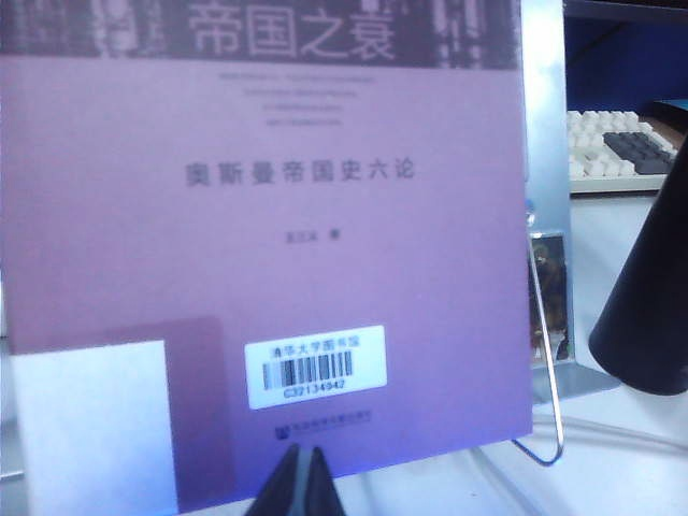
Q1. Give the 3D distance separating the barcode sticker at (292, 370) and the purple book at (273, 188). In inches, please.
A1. 2.0 in.

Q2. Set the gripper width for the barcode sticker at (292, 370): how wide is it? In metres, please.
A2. 0.019 m.

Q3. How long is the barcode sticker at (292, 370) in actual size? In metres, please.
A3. 0.042 m.

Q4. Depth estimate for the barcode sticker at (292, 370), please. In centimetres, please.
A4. 13.9 cm.

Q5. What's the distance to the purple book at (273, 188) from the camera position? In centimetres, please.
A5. 13.2 cm.

